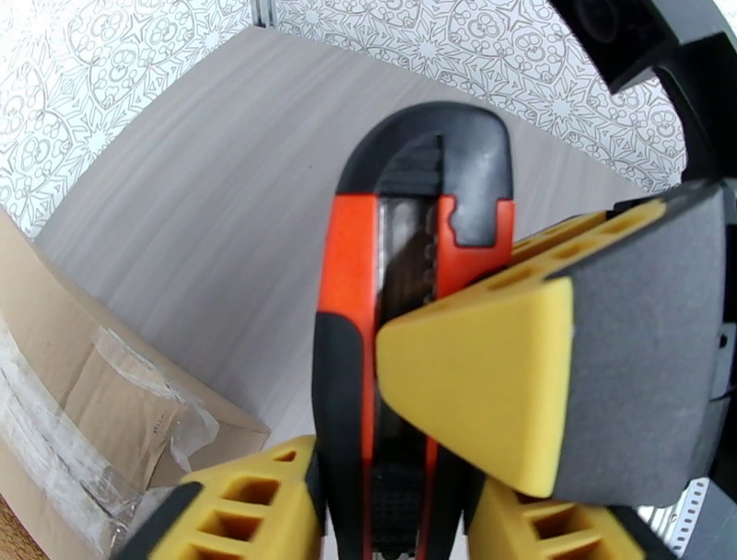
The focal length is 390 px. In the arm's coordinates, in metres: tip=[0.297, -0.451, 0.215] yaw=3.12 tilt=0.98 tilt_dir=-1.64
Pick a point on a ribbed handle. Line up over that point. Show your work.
Ribbed handle: at (405, 276)
Where the gripper would land: (399, 458)
Offset right in the image ≈ -0.003 m
Offset up in the image ≈ 0.035 m
Image right, in the arm's axes = (cos(yaw), sin(yaw)) = (cos(3.12), sin(3.12)) = (-1.000, 0.022)
Image up, in the arm's axes = (-sin(yaw), cos(yaw)) = (-0.022, -1.000)
Move = offset right × image right + offset up × image up = -0.003 × (-1.000, 0.022) + 0.035 × (-0.022, -1.000) = (0.002, -0.035) m
Target = tip + move = (0.297, -0.451) + (0.002, -0.035) = (0.299, -0.486) m
Distance to move = √(0.002² + (-0.035)²) = 0.035 m
Lined up before moving (within 0.02 m)? 0.035 ≥ 0.02, so no
